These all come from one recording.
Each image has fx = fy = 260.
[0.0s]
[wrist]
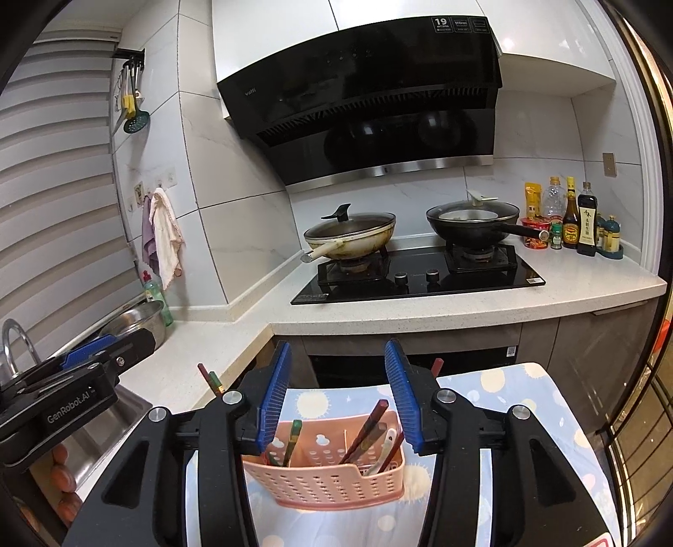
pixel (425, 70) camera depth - 52.4 centimeters
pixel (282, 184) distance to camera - 110.1 centimeters
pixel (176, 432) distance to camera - 6.4 centimeters
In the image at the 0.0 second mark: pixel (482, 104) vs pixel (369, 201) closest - pixel (482, 104)
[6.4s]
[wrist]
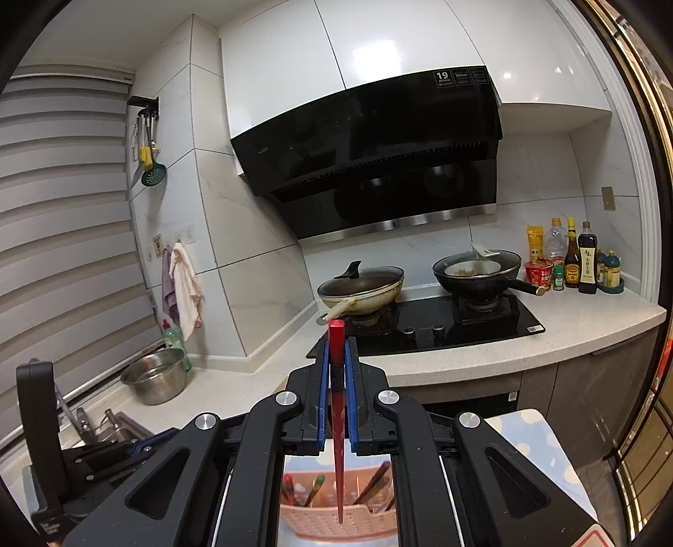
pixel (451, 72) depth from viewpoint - 50.8 centimeters
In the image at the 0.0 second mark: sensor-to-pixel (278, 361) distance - 10.5 centimeters
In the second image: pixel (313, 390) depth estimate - 8.5 centimeters
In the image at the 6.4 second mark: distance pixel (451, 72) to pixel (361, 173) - 48.7 centimeters
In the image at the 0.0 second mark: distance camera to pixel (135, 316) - 72.2 centimeters
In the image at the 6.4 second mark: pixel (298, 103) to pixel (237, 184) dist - 36.1 centimeters
